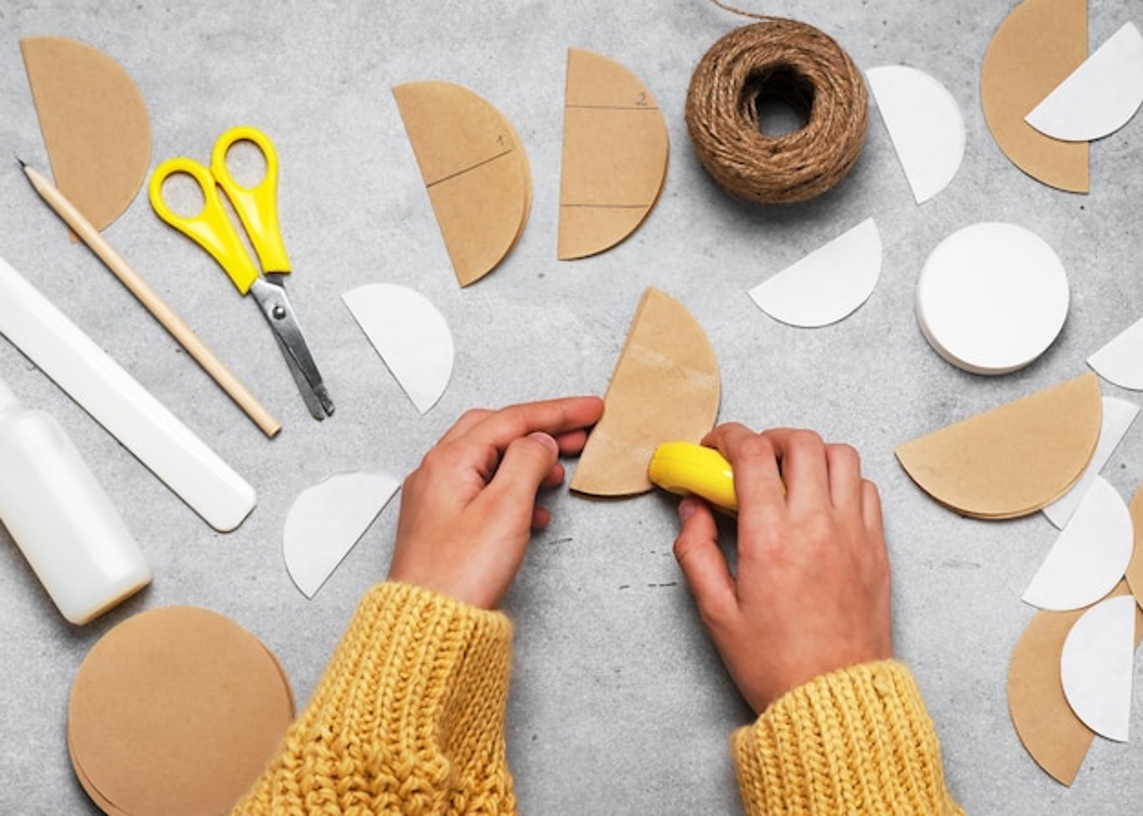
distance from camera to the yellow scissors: 77 cm
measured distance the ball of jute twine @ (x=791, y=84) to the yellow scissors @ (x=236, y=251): 26 cm
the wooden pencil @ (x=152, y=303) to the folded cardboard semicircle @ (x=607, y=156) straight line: 22 cm
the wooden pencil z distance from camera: 77 cm
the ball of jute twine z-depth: 77 cm
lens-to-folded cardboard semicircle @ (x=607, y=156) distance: 78 cm
